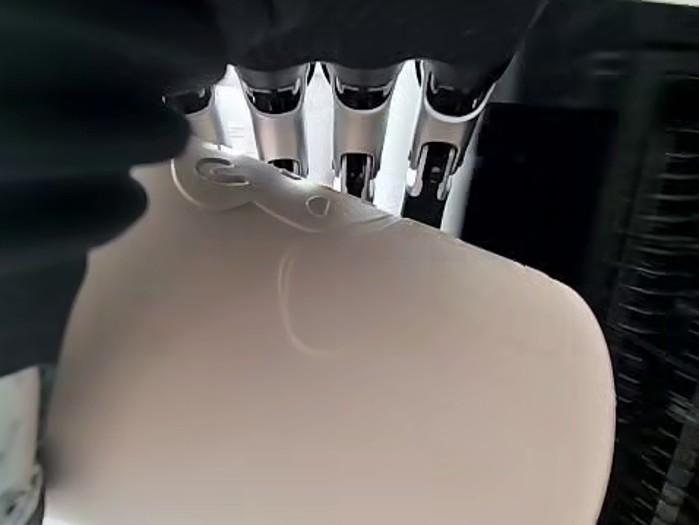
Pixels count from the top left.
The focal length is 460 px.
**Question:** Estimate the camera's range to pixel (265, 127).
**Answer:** Roughly 13.9 cm

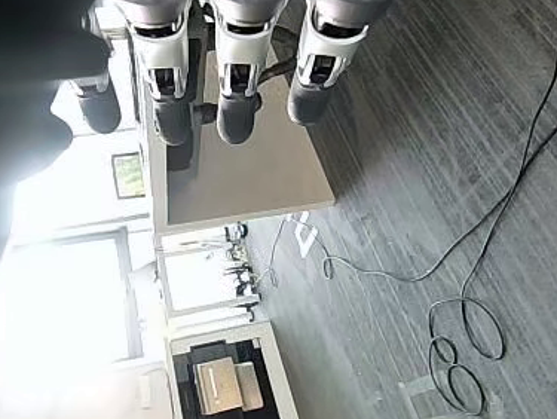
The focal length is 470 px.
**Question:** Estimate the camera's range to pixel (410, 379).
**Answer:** Roughly 155.5 cm

